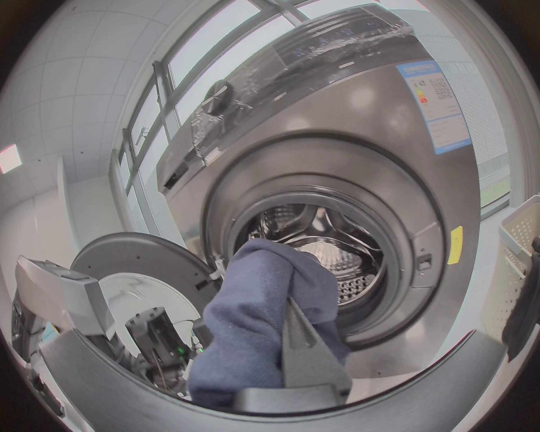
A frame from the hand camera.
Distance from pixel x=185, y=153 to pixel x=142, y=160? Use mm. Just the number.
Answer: 2532
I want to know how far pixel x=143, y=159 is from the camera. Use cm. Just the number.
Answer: 175.9
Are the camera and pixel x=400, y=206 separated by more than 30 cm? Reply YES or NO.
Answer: NO
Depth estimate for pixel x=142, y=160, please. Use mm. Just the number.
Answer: 1767
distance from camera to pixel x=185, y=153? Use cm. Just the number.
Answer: 23.9
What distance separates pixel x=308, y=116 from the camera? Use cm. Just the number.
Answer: 14.6
